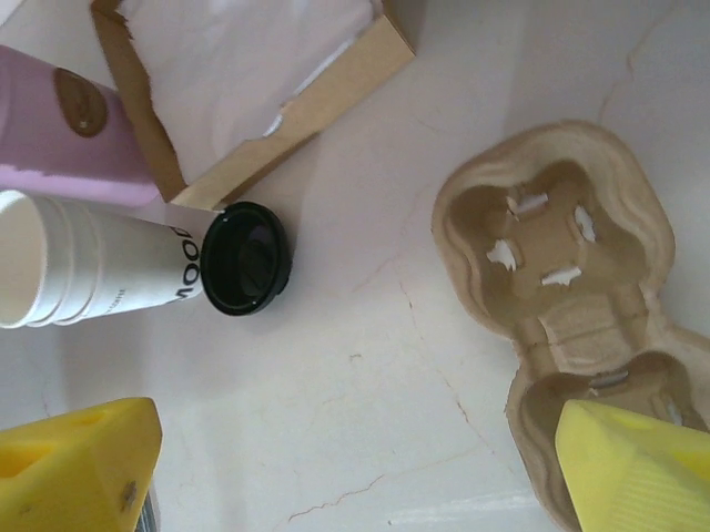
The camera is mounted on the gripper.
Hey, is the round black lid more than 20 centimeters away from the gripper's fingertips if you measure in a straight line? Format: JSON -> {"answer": true}
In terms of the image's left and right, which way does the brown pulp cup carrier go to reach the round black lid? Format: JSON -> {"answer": "left"}
